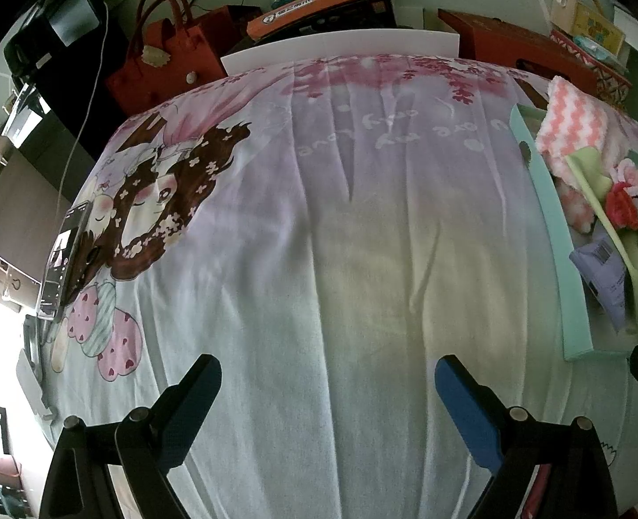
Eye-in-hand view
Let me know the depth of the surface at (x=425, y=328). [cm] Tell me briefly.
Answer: The surface at (x=425, y=328) is at a depth of 14 centimetres.
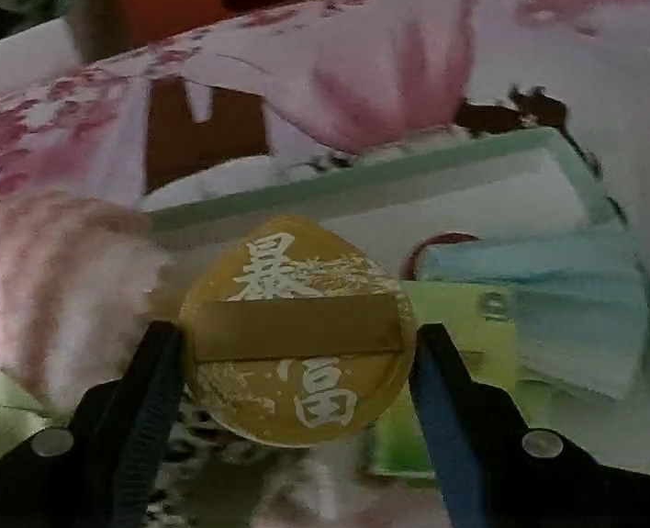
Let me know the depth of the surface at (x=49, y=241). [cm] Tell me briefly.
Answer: The surface at (x=49, y=241) is at a depth of 20 centimetres.
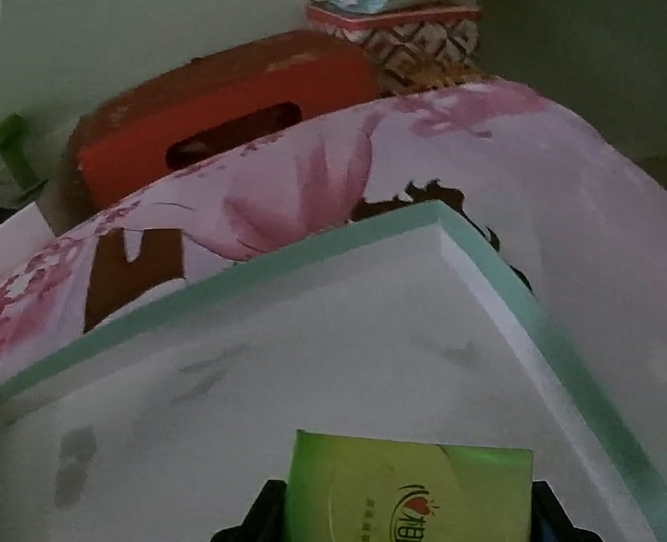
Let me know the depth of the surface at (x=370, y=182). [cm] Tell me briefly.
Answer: The surface at (x=370, y=182) is at a depth of 30 centimetres.
